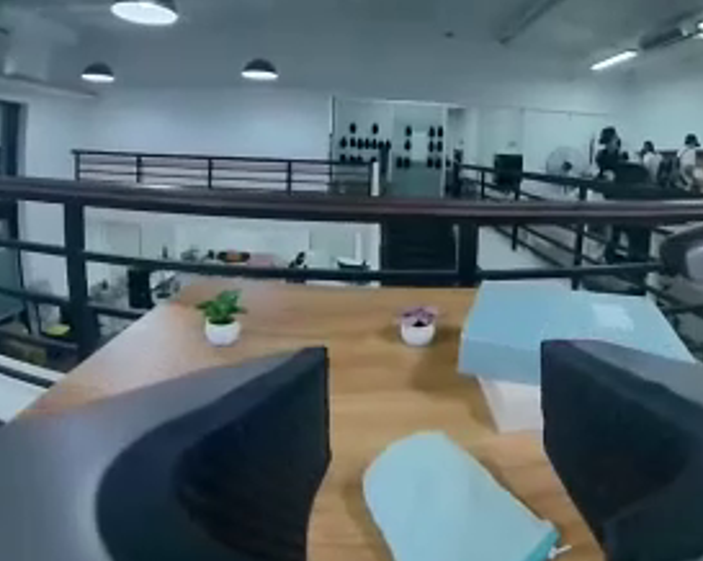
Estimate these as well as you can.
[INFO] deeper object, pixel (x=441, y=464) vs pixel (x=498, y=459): pixel (x=498, y=459)
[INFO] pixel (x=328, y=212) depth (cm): 109.7
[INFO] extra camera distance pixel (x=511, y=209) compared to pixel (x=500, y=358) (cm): 54.8
